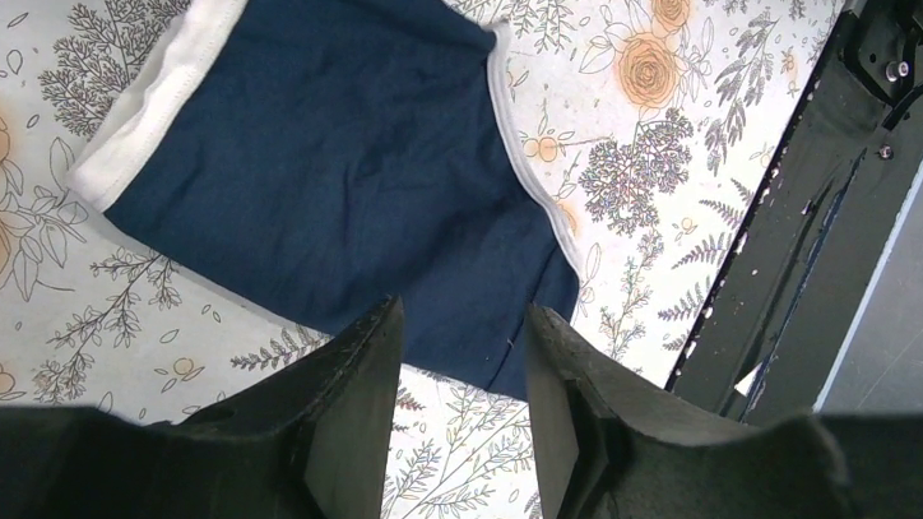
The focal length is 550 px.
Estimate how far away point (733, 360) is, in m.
0.345
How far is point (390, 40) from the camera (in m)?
0.250
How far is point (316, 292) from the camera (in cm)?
24.4
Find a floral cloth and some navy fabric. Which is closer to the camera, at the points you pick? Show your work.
Floral cloth: pixel (672, 27), depth ≈ 30.9 cm
Navy fabric: pixel (327, 190), depth ≈ 24.2 cm
Compare the depths: 24.2 < 30.9
Closer: navy fabric
